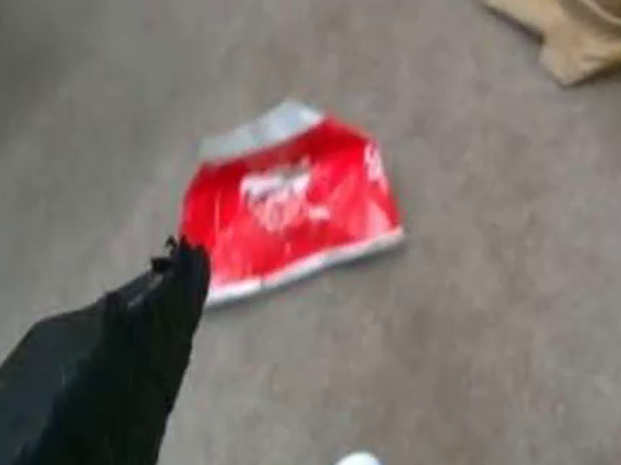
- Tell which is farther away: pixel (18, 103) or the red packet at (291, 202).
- Of the two, pixel (18, 103) and the red packet at (291, 202), the farther is pixel (18, 103).
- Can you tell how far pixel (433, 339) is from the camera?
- Pixel (433, 339) lies at roughly 43.6 centimeters from the camera.
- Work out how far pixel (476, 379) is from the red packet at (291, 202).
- Going straight from pixel (476, 379) to the red packet at (291, 202) covers 16.1 centimeters.
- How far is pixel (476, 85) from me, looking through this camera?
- Pixel (476, 85) is at a depth of 55.1 centimeters.
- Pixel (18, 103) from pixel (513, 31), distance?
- Measured point to point, pixel (18, 103) and pixel (513, 31) are 45.3 centimeters apart.
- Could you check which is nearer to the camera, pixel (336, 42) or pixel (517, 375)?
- Of pixel (336, 42) and pixel (517, 375), the camera is closer to pixel (517, 375).
